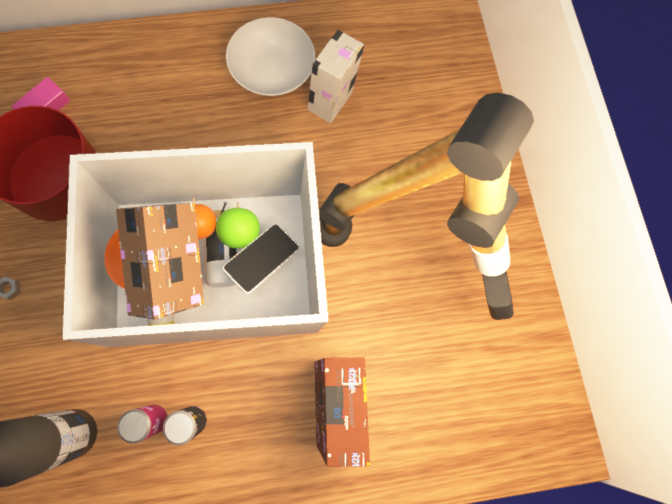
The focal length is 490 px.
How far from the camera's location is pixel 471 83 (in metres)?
1.144

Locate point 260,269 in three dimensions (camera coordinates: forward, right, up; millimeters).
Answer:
(870, -136, -31)

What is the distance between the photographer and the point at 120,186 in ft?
2.917

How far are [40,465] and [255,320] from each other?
0.369 meters

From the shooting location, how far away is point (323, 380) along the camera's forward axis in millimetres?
766

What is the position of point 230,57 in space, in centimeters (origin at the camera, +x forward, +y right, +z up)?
(105.4, -23.1, 42.3)

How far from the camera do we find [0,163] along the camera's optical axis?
36.74 inches

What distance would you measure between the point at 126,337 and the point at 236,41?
2.247 feet

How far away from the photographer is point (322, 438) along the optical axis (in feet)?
2.586

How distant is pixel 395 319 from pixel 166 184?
51.6 centimetres

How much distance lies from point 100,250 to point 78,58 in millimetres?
496

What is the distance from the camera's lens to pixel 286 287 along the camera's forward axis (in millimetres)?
980

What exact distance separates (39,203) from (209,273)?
1.100ft

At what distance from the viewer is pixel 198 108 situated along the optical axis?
1056 millimetres

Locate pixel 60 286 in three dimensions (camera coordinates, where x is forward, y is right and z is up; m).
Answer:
(0.931, -0.546, -0.069)

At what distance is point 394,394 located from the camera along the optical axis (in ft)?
3.141

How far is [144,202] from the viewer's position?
980mm

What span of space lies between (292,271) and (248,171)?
8.84 inches
